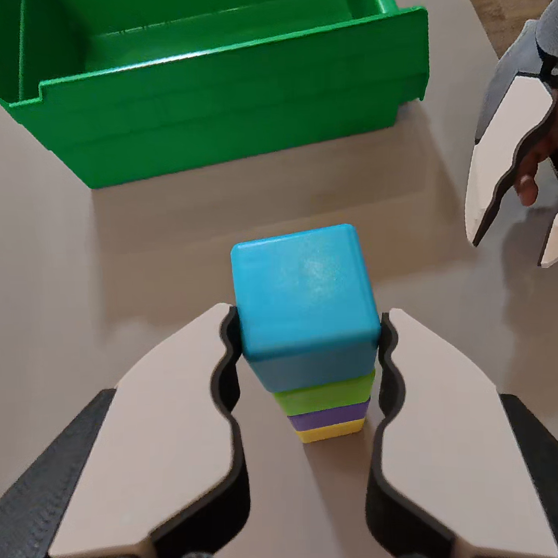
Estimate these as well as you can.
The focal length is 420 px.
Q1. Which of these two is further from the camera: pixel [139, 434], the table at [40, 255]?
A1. the table at [40, 255]

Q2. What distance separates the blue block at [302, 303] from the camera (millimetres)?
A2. 125 mm

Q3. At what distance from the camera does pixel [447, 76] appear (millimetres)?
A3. 399 mm

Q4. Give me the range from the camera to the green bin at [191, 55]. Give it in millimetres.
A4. 287 mm

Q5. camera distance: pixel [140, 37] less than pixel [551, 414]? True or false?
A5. false

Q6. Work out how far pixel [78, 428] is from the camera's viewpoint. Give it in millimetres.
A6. 83 mm

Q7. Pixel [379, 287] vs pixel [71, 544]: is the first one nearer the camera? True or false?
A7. false

